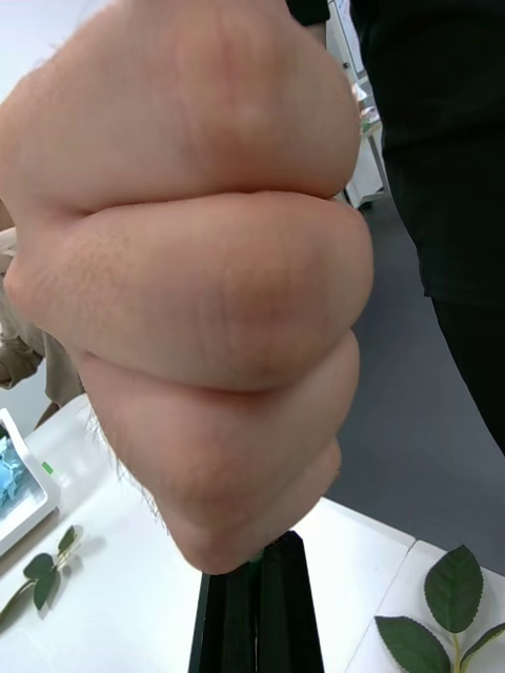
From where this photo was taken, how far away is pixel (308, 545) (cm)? 41.1cm.
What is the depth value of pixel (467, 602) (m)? Roughly 0.296m.
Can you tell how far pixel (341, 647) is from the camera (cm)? 32.4cm, roughly.
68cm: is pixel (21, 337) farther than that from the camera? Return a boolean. True
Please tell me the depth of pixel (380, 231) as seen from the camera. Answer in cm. The camera is 300.4cm from pixel (380, 231).
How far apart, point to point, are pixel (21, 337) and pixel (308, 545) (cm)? That's roughly 120.0cm.
